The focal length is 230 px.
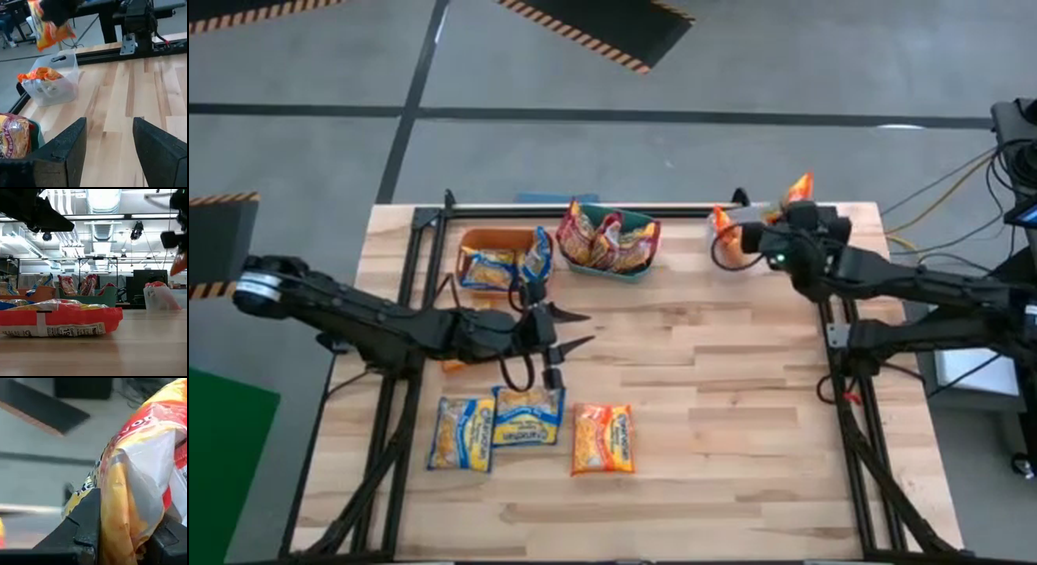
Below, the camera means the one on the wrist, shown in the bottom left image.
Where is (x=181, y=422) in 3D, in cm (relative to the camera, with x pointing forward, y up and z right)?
(9.2, 1.9, 3.5)

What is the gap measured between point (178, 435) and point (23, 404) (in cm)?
235.7

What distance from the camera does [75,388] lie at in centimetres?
234.0

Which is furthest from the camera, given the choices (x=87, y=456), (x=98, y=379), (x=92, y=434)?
(x=98, y=379)

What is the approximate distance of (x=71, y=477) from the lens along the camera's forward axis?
160.4cm

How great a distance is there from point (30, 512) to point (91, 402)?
7.181 feet

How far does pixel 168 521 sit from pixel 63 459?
1.680m

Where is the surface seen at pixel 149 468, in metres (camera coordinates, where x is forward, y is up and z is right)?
(0.074, 0.001, 0.017)

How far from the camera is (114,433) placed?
2.036m

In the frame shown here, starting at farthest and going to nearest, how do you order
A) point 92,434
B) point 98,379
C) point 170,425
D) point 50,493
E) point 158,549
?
point 98,379 > point 92,434 > point 50,493 > point 170,425 > point 158,549

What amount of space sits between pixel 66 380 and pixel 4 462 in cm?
110.5

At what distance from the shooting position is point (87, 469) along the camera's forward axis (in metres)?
1.679

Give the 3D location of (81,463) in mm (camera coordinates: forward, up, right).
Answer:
(1711, 59, -89)

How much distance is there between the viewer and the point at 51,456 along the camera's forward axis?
1.740m

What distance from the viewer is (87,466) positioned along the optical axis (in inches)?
66.76

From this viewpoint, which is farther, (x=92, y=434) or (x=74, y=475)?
(x=92, y=434)

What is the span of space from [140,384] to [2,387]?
1573 mm

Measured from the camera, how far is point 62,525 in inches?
2.81

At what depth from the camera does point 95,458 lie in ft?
5.794

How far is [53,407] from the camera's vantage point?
7.404 feet

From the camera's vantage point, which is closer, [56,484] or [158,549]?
[158,549]

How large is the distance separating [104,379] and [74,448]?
35.65 inches
